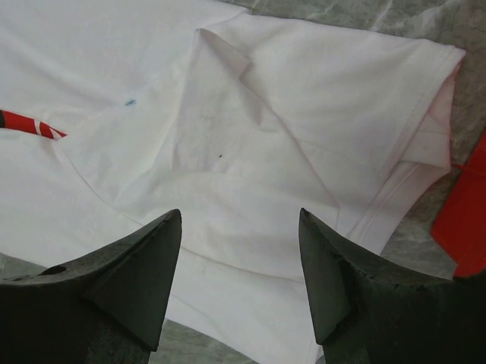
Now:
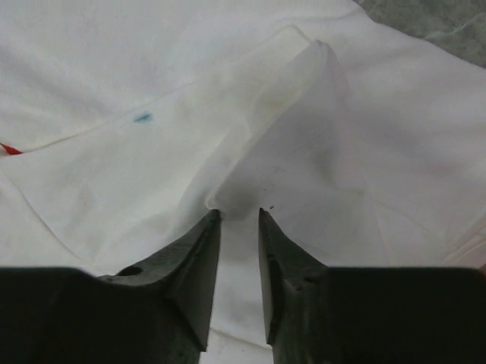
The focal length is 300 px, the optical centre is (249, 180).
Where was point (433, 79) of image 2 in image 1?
[320, 46]
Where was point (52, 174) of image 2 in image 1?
[84, 145]
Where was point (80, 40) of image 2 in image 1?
[93, 63]
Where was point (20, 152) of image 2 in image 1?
[66, 134]
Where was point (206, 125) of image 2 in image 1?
[167, 101]
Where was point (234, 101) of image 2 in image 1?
[181, 83]
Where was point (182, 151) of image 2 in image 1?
[155, 120]
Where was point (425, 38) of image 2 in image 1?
[305, 19]
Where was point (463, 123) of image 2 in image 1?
[357, 74]
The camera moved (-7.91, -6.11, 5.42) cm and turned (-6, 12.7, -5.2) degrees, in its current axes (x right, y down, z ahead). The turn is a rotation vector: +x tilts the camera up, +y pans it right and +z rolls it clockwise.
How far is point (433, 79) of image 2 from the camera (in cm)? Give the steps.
In image 1: (320, 46)
Lens distortion: small
Corrected for the turn = (320, 46) rotated by (6, -12.7, 5.2) degrees = (268, 16)
Parallax in x = 268 − 433 = -165 px
Pixels from centre = 268 − 249 = 19 px
Depth = (focal length × move right − pixels from centre × move ahead) / parallax = (300 × (-7.91) − 19 × 5.42) / (-165) = (-2373 − 102.98) / (-165) = -2475.98 / (-165) = 15.0 cm
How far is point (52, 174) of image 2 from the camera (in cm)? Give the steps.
In image 1: (84, 145)
Lens distortion: small
Corrected for the turn = (84, 145) rotated by (6, -12.7, 5.2) degrees = (-15, 82)
Parallax in y = 82 − 174 = -92 px
Pixels from centre = 82 − 180 = -98 px
Depth = (focal length × move down − pixels from centre × move ahead) / parallax = (300 × (-6.11) − (-98) × 5.42) / (-92) = (-1833 − (-531.16)) / (-92) = -1301.84 / (-92) = 14.2 cm
